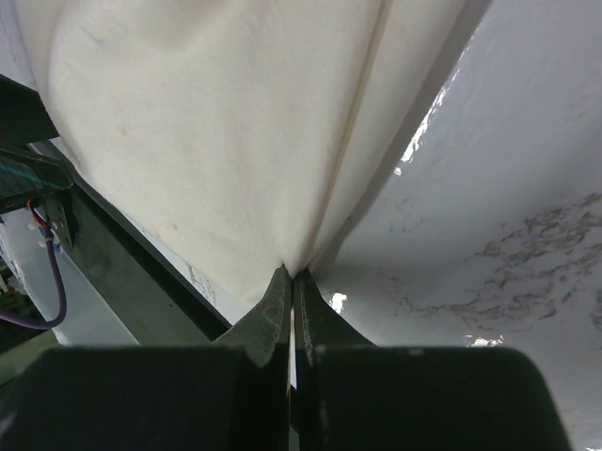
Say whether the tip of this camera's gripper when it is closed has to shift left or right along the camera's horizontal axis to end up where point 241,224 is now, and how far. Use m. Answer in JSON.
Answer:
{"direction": "left", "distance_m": 0.021}

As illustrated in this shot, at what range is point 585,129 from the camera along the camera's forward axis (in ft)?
0.24

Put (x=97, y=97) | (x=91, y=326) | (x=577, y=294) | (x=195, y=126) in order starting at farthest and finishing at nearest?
(x=91, y=326) → (x=97, y=97) → (x=195, y=126) → (x=577, y=294)

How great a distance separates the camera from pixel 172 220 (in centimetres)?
17.2

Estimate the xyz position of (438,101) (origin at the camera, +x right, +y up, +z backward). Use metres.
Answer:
(0.035, 0.031, -0.091)

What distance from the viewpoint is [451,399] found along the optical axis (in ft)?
0.10

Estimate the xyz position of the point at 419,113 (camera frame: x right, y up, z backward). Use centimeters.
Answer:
(3.1, 2.9, -9.5)

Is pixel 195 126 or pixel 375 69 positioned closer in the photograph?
pixel 375 69

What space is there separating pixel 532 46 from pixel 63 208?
0.36m

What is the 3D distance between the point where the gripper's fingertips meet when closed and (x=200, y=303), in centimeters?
11.3

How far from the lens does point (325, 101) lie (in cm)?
10.5

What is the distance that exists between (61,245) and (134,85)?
30.4 cm

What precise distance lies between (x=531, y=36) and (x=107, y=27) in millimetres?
160

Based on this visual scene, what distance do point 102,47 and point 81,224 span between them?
21.7 centimetres

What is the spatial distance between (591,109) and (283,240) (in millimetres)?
94

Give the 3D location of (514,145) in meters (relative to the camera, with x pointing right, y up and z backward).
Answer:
(0.049, 0.019, -0.084)

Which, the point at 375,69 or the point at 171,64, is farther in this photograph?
the point at 171,64

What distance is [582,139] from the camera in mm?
75

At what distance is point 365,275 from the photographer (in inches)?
5.12

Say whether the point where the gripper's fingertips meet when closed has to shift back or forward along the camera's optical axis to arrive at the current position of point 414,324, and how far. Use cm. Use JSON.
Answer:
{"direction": "back", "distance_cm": 2.5}

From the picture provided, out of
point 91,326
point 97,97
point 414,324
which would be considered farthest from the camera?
point 91,326

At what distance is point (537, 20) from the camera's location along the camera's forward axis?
7.3 cm

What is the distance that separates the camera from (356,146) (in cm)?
10.8

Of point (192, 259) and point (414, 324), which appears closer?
point (414, 324)

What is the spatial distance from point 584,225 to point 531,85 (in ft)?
0.11

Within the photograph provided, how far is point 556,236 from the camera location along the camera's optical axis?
85 mm

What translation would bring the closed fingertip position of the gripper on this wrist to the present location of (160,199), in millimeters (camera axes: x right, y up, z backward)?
(-63, 33, -24)
